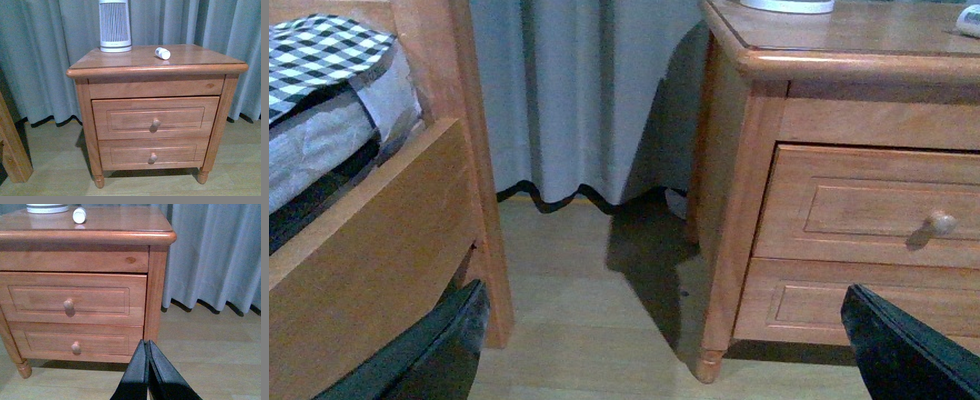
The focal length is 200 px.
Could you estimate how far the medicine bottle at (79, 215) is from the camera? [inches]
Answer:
17.2 inches
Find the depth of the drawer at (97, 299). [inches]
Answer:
18.7 inches
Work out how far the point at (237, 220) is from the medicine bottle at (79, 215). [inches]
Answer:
25.2 inches
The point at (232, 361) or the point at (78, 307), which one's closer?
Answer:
The point at (78, 307)
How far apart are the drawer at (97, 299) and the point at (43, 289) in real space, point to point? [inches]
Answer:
5.2 inches
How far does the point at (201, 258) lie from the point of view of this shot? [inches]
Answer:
33.9 inches
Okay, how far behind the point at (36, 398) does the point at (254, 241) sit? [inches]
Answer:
9.4 inches
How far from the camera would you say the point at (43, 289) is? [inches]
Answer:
18.7 inches
